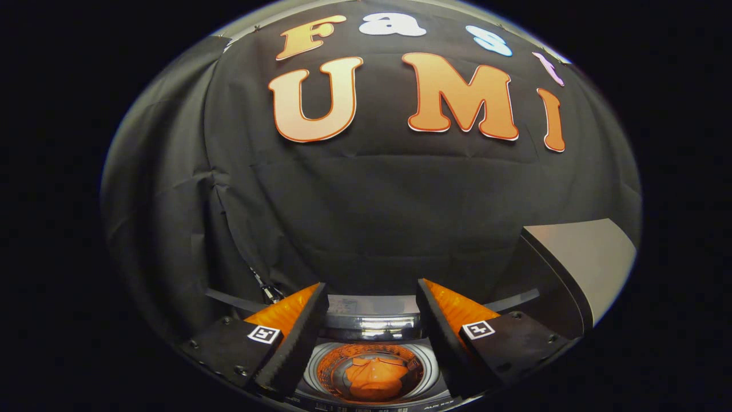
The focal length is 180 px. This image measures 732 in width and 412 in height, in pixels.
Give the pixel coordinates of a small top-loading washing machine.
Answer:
[372, 328]

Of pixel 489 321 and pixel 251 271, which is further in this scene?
pixel 251 271

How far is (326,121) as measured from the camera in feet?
1.597

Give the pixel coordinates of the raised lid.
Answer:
(366, 306)

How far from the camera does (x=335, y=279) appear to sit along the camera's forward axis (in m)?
0.718

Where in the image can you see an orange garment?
(374,378)

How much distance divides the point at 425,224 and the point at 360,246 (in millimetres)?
240

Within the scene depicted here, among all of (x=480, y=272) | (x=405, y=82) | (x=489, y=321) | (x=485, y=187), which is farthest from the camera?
(x=480, y=272)

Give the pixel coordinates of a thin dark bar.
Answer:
[229,298]

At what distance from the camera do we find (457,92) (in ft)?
1.289

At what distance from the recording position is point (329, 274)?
2.337 feet

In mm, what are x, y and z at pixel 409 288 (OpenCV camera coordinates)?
(157, 378, 688)

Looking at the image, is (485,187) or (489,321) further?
(485,187)

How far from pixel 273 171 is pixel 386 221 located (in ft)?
1.449

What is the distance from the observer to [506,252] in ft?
1.886

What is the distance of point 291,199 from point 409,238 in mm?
434

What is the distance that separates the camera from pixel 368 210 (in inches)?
23.09

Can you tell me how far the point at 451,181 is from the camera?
20.32 inches

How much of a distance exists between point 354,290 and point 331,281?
110 millimetres

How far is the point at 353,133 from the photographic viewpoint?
497 millimetres

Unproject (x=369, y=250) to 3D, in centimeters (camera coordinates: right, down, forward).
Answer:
(-0.5, 17.2, 64.1)
